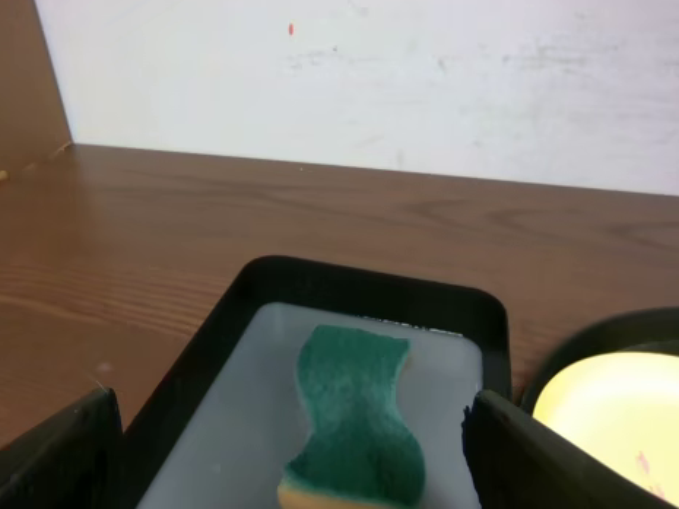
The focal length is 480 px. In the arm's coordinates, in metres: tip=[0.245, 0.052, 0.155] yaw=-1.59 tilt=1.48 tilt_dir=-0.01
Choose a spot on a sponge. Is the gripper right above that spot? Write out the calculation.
Sponge: at (357, 470)
Going straight down, the gripper lands: below the image
Error right in the image ~ 0.030 m
Error up in the image ~ 0.075 m
Image right, in the arm's axes = (cos(yaw), sin(yaw)) = (cos(-1.59), sin(-1.59)) = (-0.019, -1.000)
Image up, in the arm's axes = (-sin(yaw), cos(yaw)) = (1.000, -0.019)
Move = error right * image right + error up * image up = 0.030 * (-0.019, -1.000) + 0.075 * (1.000, -0.019) = (0.074, -0.031) m
New position = tip + move = (0.245, 0.052) + (0.074, -0.031) = (0.319, 0.021) m
Distance to move = sqrt(0.074**2 + (-0.031)**2) = 0.080 m
Lined up (within 0.02 m)? 0.080 >= 0.02, so no
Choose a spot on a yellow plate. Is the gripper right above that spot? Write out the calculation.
Yellow plate: at (656, 412)
Going straight down, the gripper lands: below the image
Error right in the image ~ 0.217 m
Error up in the image ~ 0.126 m
Image right, in the arm's axes = (cos(yaw), sin(yaw)) = (cos(-1.59), sin(-1.59)) = (-0.019, -1.000)
Image up, in the arm's axes = (-sin(yaw), cos(yaw)) = (1.000, -0.019)
Move = error right * image right + error up * image up = 0.217 * (-0.019, -1.000) + 0.126 * (1.000, -0.019) = (0.122, -0.219) m
New position = tip + move = (0.245, 0.052) + (0.122, -0.219) = (0.367, -0.167) m
Distance to move = sqrt(0.122**2 + (-0.219)**2) = 0.251 m
Lined up (within 0.02 m)? 0.251 >= 0.02, so no
